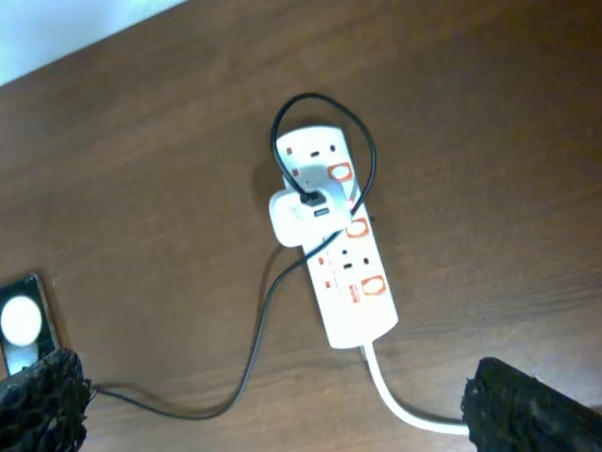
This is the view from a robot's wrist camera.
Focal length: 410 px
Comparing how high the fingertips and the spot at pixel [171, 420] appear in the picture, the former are higher.
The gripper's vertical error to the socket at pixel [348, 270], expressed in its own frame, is 120 millimetres down.
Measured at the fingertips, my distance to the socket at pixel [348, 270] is 283 millimetres.
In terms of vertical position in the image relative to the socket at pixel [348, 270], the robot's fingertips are further down.
